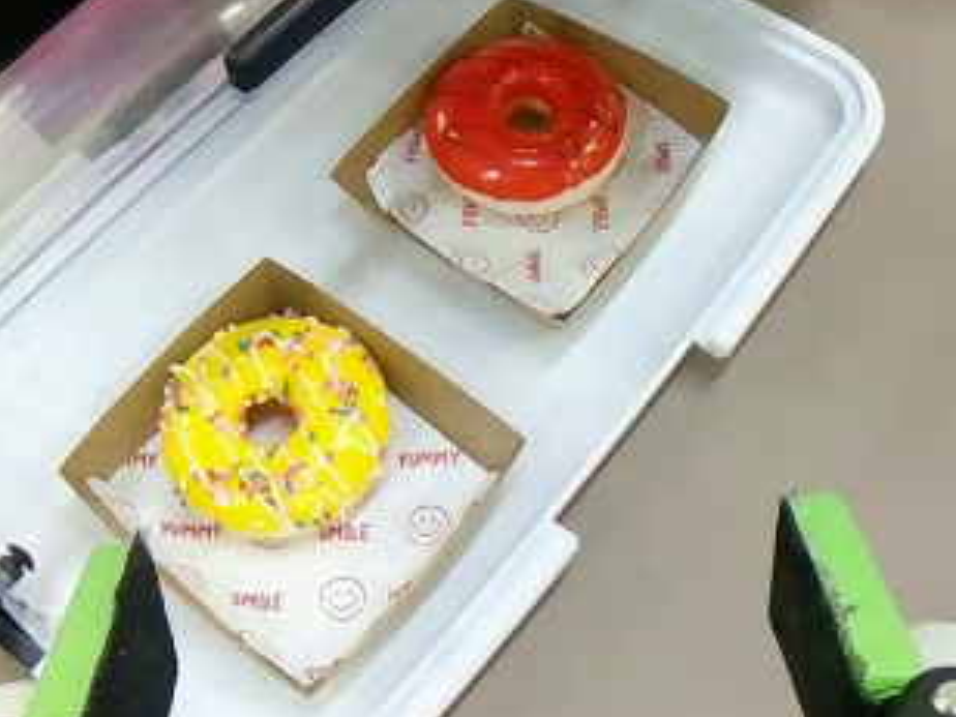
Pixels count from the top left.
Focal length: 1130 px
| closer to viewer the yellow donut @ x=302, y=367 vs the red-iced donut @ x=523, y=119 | yellow donut |
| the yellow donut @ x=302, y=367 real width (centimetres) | 9.0 |
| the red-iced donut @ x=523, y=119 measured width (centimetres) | 9.2 |
